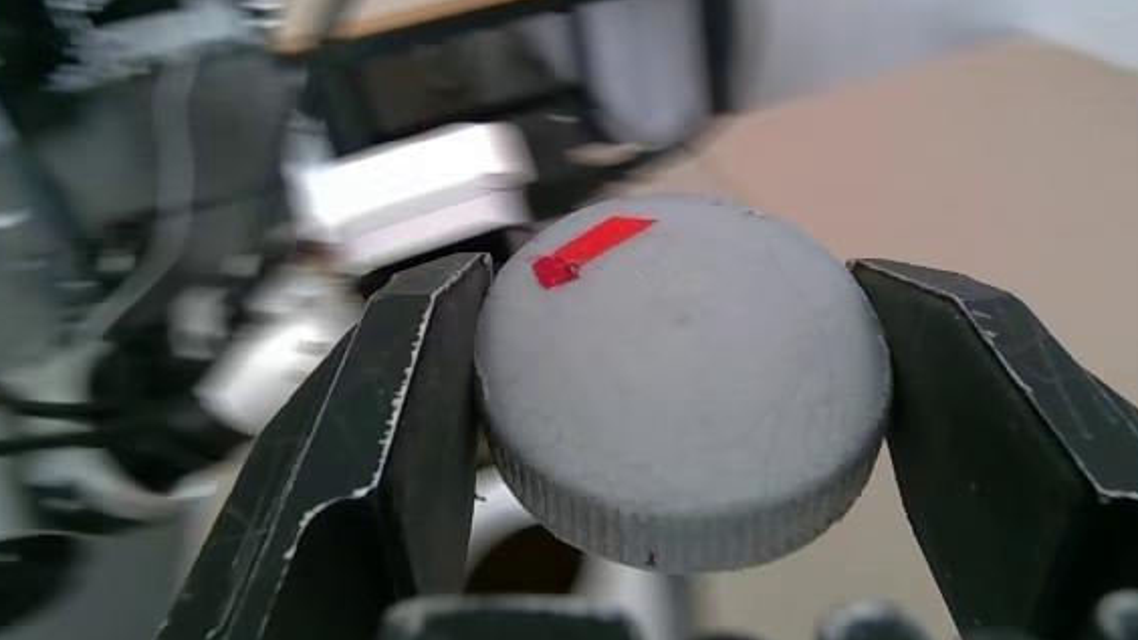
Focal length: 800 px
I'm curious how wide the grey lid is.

4.4 cm

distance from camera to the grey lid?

8.2 cm

